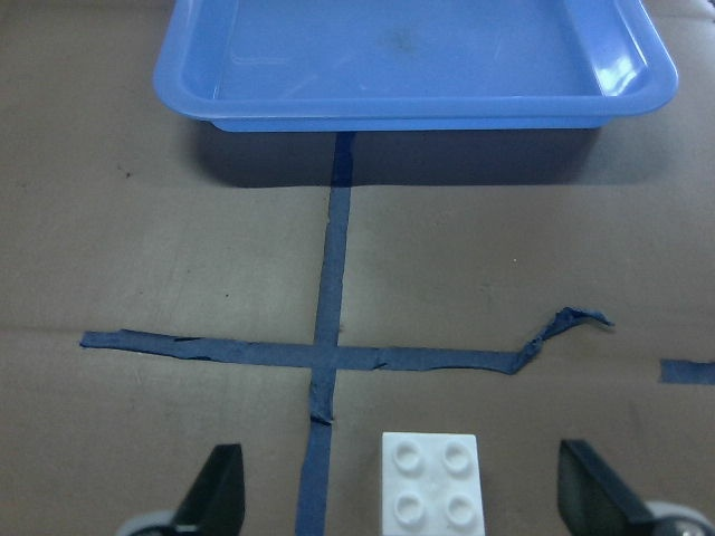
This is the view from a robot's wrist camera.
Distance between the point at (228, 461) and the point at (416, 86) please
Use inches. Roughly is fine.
9 inches.
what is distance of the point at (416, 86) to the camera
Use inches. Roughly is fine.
12 inches.
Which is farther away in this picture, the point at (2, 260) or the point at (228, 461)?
The point at (2, 260).
